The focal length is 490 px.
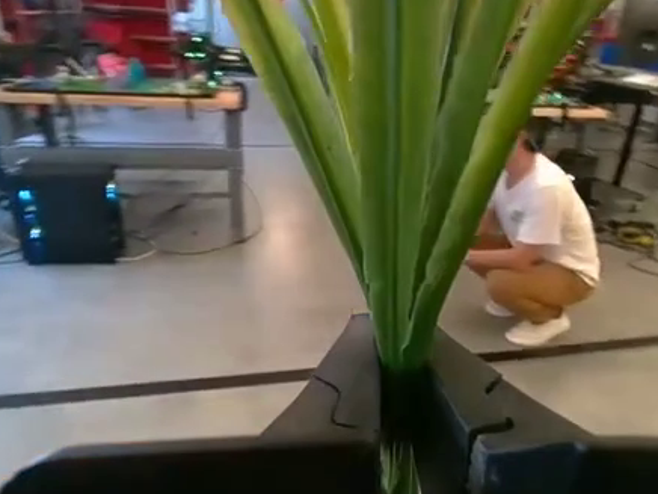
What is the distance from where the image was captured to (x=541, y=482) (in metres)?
0.043

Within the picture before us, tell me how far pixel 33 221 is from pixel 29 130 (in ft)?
1.974

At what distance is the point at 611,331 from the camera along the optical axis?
7.709 ft

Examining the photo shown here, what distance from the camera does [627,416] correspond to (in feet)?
6.021

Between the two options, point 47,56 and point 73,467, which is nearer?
point 73,467

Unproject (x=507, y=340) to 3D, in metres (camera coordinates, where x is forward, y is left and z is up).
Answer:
(2.261, -0.847, -0.442)

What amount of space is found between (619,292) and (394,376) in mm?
3140

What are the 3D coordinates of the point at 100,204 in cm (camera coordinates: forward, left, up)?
(268.7, 121.6, 22.5)

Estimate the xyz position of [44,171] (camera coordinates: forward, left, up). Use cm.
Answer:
(257.8, 144.5, 38.4)

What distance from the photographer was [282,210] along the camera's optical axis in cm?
367.6

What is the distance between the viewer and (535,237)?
1.943 m

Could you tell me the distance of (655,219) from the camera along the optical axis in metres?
3.762

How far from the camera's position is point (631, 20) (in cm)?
352.4

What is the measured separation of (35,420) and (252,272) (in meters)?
1.283

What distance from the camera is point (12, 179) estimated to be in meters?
2.568

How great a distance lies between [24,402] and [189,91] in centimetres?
175.3

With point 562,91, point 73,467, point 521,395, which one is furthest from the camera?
point 562,91

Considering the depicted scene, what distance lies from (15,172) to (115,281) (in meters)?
0.724

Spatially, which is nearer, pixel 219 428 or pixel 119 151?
pixel 219 428

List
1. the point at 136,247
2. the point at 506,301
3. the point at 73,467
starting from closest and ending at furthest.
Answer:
the point at 73,467
the point at 506,301
the point at 136,247

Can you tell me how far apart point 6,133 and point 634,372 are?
343.1 cm

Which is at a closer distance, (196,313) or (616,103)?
(196,313)

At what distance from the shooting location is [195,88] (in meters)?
2.863
